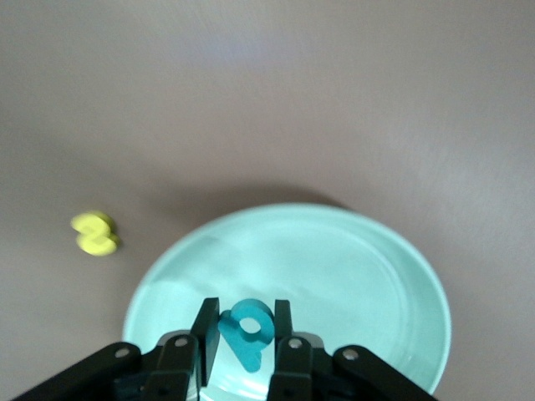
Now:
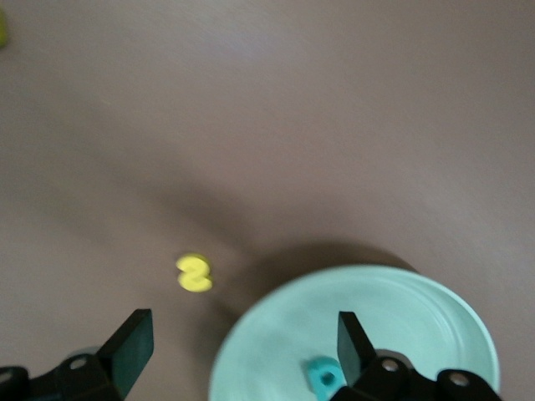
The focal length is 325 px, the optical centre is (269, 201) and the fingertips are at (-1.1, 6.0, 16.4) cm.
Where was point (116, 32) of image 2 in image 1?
out of view
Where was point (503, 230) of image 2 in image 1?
[449, 155]
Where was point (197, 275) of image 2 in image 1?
[98, 236]
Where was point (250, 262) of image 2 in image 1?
[161, 216]
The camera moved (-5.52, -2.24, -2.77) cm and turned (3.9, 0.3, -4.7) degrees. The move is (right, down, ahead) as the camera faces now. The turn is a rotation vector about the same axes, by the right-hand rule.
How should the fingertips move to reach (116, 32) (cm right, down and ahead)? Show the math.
Same point in image 1: out of view, so can't triangulate
Estimated depth ~ 18.8 cm
Right of the camera ~ -9.0 cm
Down from the camera ~ -10.0 cm
From the fingertips = (right, down, depth) - fingertips = (-9.0, -10.0, 18.8) - (-1.1, 6.0, 16.4) = (-7.9, -16.0, 2.4) cm
Between the fingers? no
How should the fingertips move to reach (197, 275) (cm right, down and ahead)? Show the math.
Same point in image 1: (98, 236)
Lens distortion: small
With the camera's turn undone = (98, 236) rotated by (-3.9, -0.3, 4.7) degrees = (91, 244)
Shift in x = 91 - 197 = -106 px
Pixels from centre = 91 - 269 = -178 px
Depth = (focal length * move right - pixels from centre * move ahead) / shift = (325 * (-5.52) - (-178) * (-2.77)) / (-106) = (-1794 - 493.06) / (-106) = -2287.06 / (-106) = 21.6 cm
Right of the camera = (x - centre x) * depth / focal length = (197 - 269) * 21.6 / 325 = -4.8 cm
Down from the camera = (y - centre y) * depth / focal length = (275 - 201) * 21.6 / 325 = 4.9 cm
From the fingertips = (right, down, depth) - fingertips = (-4.8, 4.9, 21.6) - (-1.1, 6.0, 16.4) = (-3.7, -1.1, 5.2) cm
Between the fingers? no
